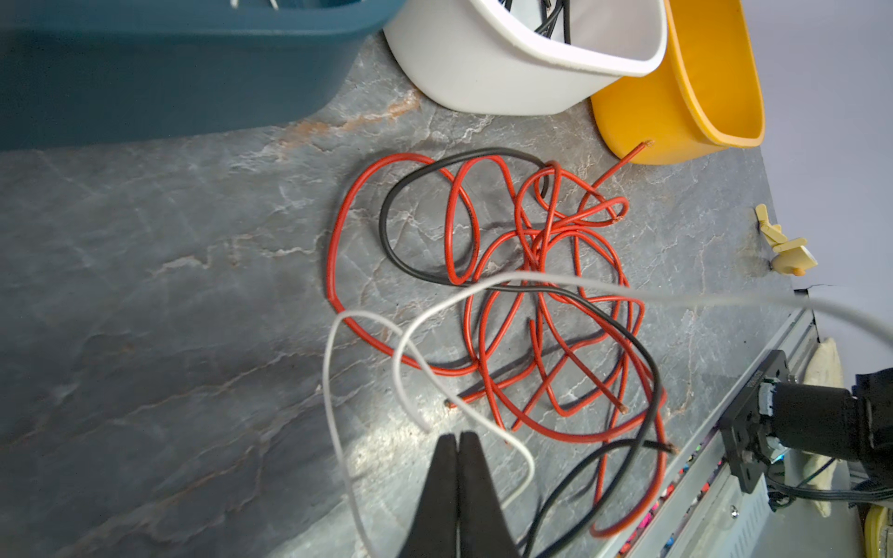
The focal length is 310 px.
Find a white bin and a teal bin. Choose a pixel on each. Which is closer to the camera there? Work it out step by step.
White bin: pixel (469, 55), depth ≈ 12.7 cm
Teal bin: pixel (116, 70), depth ≈ 6.5 cm
Comparison: 6.5 < 12.7
Answer: teal bin
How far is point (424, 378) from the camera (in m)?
0.147
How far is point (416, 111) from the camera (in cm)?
16.3
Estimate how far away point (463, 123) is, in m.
0.178
